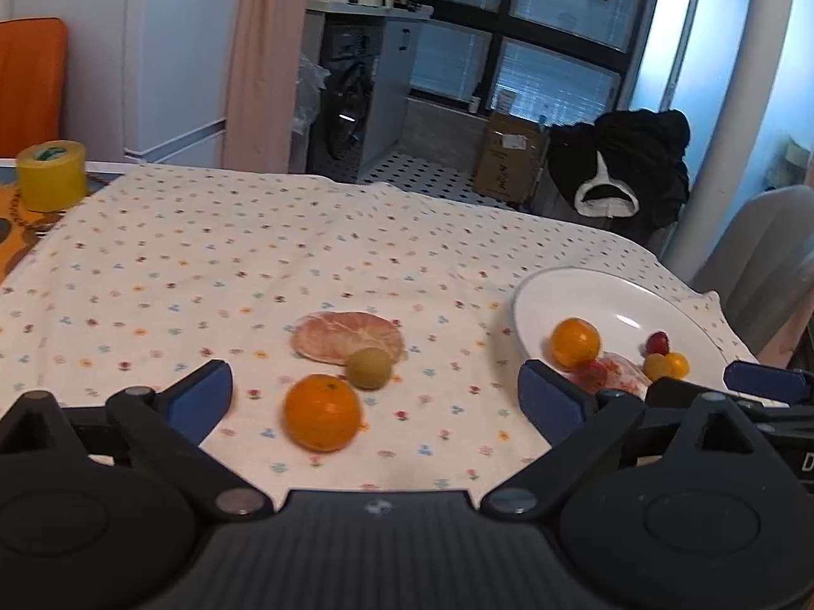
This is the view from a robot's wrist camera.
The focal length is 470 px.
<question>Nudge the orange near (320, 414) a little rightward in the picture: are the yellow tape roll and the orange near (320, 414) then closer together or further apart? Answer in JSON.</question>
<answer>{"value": "further apart"}</answer>
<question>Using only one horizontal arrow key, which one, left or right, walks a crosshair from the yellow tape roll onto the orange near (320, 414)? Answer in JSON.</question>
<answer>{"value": "right"}</answer>
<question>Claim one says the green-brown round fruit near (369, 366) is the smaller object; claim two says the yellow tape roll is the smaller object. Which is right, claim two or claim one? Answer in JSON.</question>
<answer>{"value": "claim one"}</answer>
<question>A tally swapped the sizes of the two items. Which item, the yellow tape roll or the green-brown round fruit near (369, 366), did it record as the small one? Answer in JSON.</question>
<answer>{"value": "the yellow tape roll"}</answer>
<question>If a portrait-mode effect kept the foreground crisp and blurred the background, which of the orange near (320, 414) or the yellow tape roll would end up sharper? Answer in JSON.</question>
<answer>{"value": "the orange"}</answer>
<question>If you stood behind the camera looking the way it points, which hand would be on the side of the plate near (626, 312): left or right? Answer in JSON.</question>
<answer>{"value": "right"}</answer>
